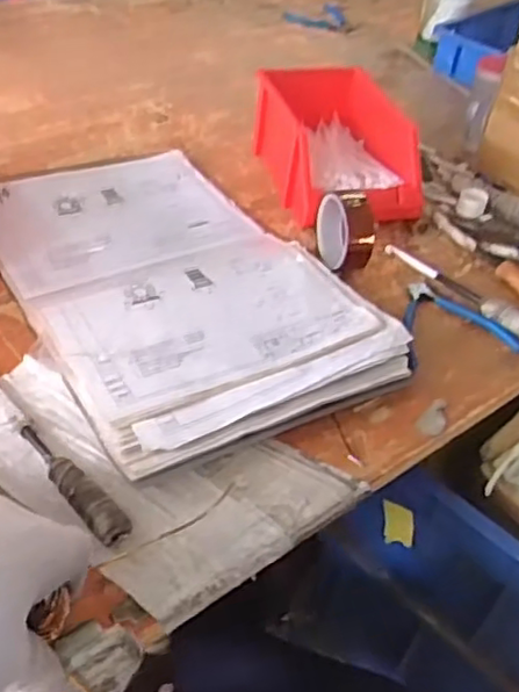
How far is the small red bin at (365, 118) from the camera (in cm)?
98.7
